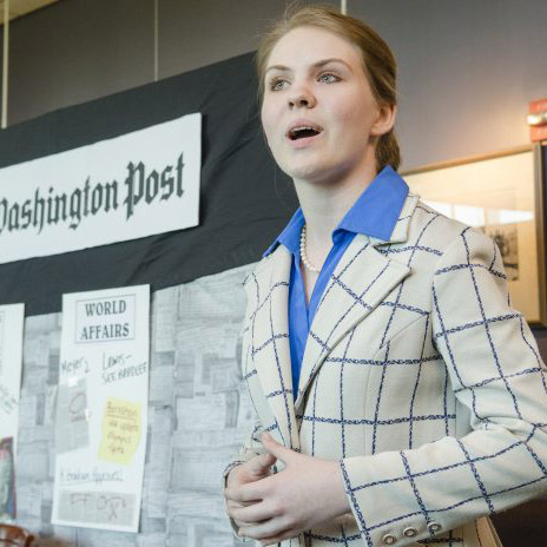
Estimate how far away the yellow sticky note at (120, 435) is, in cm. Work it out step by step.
Edges: (126, 401), (115, 463)
Physical span ≈ 16.0 cm
Apparent span = sqrt((126 - 115)^2 + (463 - 401)^2) = 63 px
Focal length ≈ 910 px
Depth = focal length * physical span / apparent span = 910 * 16.0 / 63 = 231.1 cm
